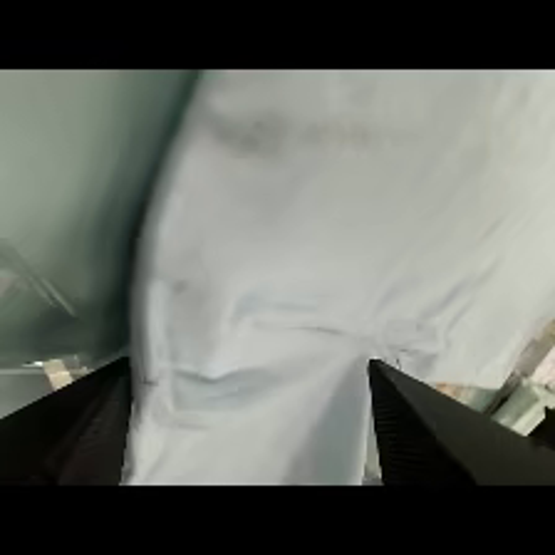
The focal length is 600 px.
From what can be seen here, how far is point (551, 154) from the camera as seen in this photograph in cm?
35.8

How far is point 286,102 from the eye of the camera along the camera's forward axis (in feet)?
0.582

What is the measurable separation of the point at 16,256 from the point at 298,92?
94 mm

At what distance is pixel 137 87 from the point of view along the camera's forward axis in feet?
0.449

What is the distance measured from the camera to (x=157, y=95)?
14.2 centimetres

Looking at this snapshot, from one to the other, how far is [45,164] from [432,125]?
16.7 cm

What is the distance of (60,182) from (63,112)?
17 millimetres

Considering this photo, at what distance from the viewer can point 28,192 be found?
133 mm

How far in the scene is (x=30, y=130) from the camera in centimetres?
12.6

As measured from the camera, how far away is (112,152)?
0.468 ft

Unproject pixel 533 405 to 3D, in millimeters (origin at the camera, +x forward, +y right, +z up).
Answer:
(794, 367, -158)

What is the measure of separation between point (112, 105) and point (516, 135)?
0.792 feet

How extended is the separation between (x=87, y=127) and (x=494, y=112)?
20.9 centimetres

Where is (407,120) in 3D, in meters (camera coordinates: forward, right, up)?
(0.229, 0.057, 0.064)

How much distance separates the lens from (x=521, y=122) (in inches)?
11.87

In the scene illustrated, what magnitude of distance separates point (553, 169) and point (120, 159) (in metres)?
0.321

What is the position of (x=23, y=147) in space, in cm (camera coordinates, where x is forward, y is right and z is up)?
(12.7, -5.0, 3.0)

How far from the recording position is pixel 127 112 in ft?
0.456
